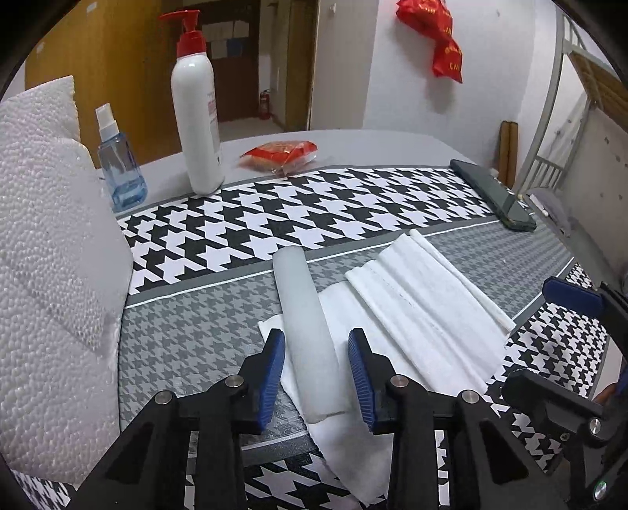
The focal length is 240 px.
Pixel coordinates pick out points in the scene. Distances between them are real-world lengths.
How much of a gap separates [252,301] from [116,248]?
111 millimetres

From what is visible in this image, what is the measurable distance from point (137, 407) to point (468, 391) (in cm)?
16.0

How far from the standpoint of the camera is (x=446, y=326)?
13.4cm

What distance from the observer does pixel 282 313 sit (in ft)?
0.45

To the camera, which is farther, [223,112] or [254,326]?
[223,112]

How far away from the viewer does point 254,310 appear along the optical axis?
5.59 inches

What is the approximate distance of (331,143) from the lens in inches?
12.81

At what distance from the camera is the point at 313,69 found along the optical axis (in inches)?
54.05

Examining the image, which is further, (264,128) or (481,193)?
(264,128)

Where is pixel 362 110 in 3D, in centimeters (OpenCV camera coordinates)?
(24.3, -86.2, 105.2)

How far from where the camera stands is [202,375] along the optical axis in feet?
0.37

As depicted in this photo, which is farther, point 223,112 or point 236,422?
point 223,112

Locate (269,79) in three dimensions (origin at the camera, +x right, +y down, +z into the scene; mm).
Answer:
(-663, -2781, 2591)

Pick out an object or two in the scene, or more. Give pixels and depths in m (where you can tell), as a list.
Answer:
- large white textured foam block (47, 275)
- small blue spray bottle (119, 173): 0.183 m
- white pump bottle (196, 118): 0.159 m
- pale translucent roll (302, 330): 0.126 m
- white pleated cloth (416, 310): 0.142 m
- red snack packet (282, 153): 0.240 m

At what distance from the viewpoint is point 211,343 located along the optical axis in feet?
0.41

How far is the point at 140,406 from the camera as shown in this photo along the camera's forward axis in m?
0.09

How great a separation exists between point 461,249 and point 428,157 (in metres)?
0.23

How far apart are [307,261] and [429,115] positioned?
1.51 m
